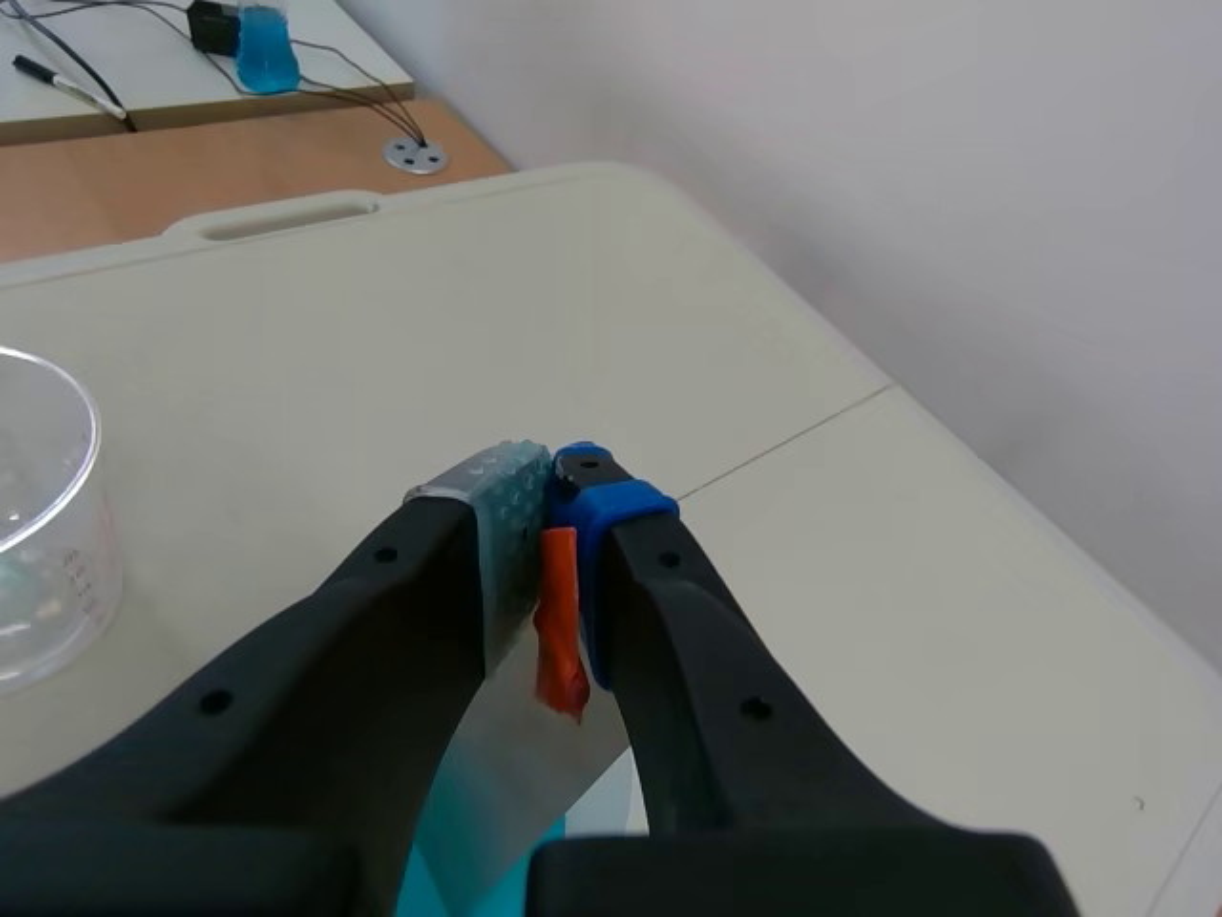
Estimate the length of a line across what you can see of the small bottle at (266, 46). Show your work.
True size ≈ 5.6 cm
Edge pixels: (239, 46), (291, 46)
Apparent size = 291 − 239 = 52 px
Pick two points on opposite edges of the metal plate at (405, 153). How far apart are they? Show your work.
True size ≈ 7.4 cm
Edge pixels: (384, 151), (448, 161)
Apparent size = √((448 − 384)² + (161 − 151)²) = 65 px
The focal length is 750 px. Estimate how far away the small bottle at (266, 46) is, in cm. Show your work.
Depth = focal length × true size / apparent size = 750 × 5.6 / 52 = 80.8 cm
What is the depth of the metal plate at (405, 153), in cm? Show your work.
Depth = focal length × true size / apparent size = 750 × 7.4 / 65 = 85.4 cm
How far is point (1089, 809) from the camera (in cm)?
32.0
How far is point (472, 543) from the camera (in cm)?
10.3
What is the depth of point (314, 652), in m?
0.07
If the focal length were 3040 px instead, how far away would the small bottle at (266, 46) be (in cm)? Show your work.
Depth = focal length × true size / apparent size = 3040 × 5.6 / 52 = 327.4 cm
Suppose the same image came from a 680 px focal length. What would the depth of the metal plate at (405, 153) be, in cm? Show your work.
Depth = focal length × true size / apparent size = 680 × 7.4 / 65 = 77.4 cm
